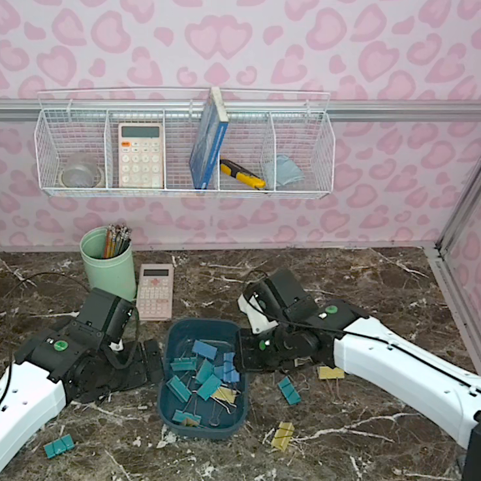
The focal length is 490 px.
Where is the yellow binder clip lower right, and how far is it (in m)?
(285, 429), 0.914 m
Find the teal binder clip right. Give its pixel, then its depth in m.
(292, 395), 0.959 m
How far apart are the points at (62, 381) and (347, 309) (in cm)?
36.4
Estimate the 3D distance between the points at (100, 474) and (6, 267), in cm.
58.2
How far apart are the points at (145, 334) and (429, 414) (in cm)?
65.2
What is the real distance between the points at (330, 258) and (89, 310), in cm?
77.2
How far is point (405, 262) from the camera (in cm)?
120.3
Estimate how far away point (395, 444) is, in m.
0.908
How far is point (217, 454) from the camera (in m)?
0.897
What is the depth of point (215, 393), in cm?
96.0
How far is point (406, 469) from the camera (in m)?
0.876
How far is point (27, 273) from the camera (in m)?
1.189
